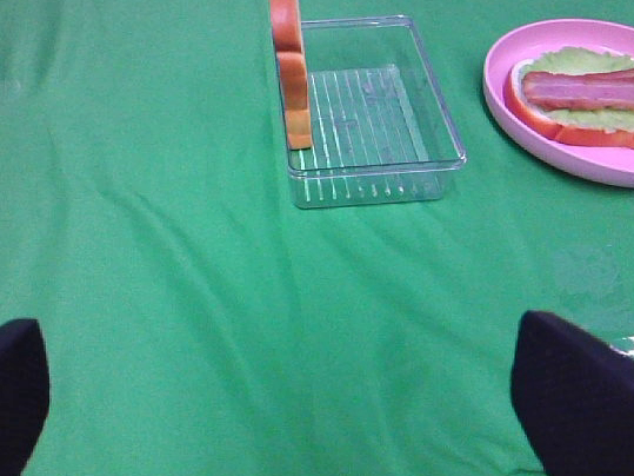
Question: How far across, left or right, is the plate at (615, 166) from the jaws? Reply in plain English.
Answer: The left/right gap between the gripper fingers and the plate measures 25.9 cm to the right.

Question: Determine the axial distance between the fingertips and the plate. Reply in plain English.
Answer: The forward offset of the plate from the gripper's fingertips along the tool axis is 31.9 cm.

